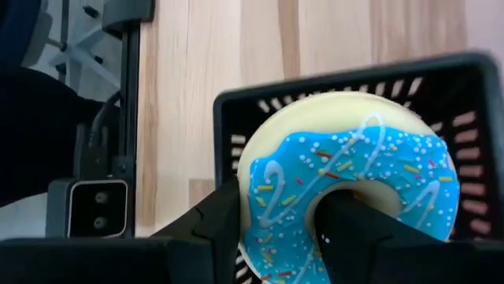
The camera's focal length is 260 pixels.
Prompt: In a selfie-style mirrored version of this photo, is the black slatted basket at <445, 87> on the right side?
Response: no

Prompt: With x increasing rightward, is the step dx from the blue-iced donut at <382, 156> to the image centre positive?
Response: no

